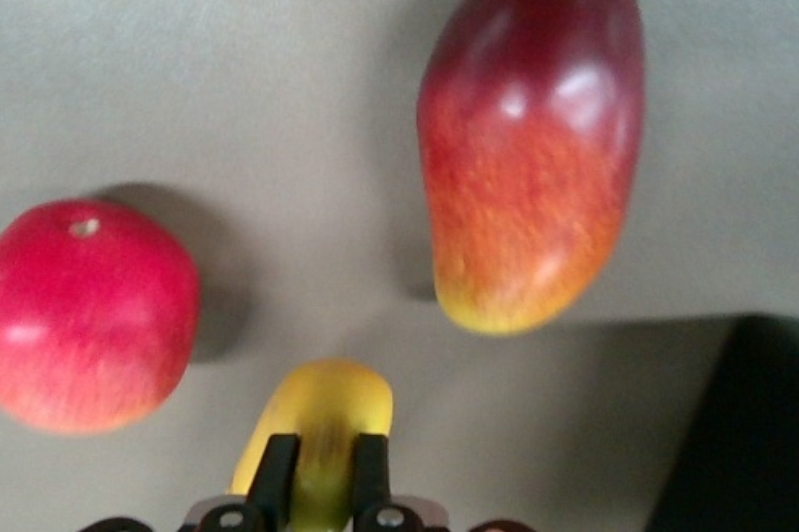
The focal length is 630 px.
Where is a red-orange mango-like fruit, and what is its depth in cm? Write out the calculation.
Position in the image: (534, 135)
Endpoints: (418, 138), (640, 138)
Size in pixels = 640 − 418 = 222 px
Actual size ≈ 6.4 cm
Distance from the camera = focal length × actual size / size in pixels = 630 × 6.4 / 222 = 18.2 cm
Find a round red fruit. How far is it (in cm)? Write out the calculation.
Position in the image: (83, 315)
Endpoints: (56, 431), (107, 202)
Size in pixels = √((107 − 56)² + (431 − 202)²) = 235 px
Actual size ≈ 7.6 cm
Distance from the camera = focal length × actual size / size in pixels = 630 × 7.6 / 235 = 20.4 cm
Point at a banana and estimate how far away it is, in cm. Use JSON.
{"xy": [326, 412], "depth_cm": 16.9}
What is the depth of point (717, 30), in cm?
20.8
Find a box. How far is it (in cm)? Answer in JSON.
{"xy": [790, 476], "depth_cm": 20.4}
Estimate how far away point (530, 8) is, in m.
0.166
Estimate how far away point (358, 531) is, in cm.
11.7
